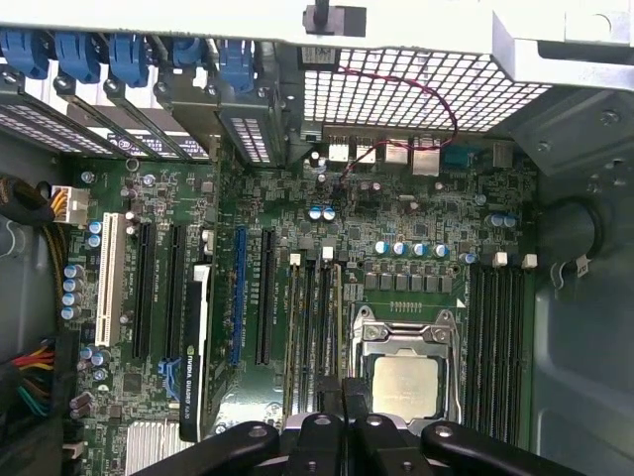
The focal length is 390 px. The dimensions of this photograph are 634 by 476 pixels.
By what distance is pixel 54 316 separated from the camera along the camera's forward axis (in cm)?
25.7

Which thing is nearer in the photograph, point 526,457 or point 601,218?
point 526,457

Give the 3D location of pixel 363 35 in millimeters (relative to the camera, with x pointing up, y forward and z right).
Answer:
(65, 121, 15)

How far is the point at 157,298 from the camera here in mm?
264

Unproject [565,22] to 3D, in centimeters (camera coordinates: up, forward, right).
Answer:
(8.0, 14.0, 9.0)

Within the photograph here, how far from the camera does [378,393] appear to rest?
25.9 centimetres

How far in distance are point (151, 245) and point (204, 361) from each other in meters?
0.103

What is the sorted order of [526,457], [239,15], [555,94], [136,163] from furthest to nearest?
[136,163], [555,94], [239,15], [526,457]

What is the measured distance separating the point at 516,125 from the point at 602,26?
3.19 inches

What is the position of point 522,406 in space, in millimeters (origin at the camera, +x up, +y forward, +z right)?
(-112, 267, 143)

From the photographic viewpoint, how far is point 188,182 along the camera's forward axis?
0.878ft

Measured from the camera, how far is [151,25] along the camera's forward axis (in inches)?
4.64

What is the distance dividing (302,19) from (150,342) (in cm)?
22.4

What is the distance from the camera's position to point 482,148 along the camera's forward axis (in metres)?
0.259

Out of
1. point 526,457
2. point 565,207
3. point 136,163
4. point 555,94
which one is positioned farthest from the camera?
point 136,163

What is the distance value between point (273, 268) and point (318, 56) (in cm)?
15.8

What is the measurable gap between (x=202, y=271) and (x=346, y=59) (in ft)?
0.403

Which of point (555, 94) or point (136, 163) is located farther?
point (136, 163)

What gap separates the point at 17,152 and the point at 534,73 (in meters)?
0.262

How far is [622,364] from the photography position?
0.653 feet

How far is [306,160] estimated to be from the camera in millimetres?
271

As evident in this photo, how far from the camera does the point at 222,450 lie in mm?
95
